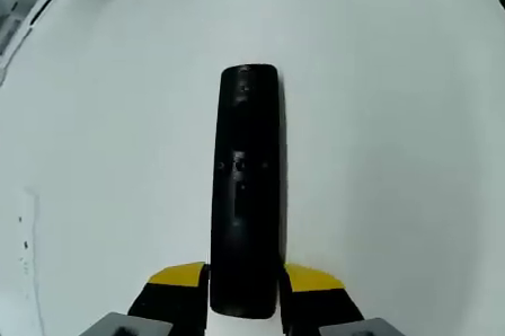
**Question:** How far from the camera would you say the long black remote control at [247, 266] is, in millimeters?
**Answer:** 103 mm

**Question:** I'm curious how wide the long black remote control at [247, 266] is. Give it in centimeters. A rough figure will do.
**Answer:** 4 cm

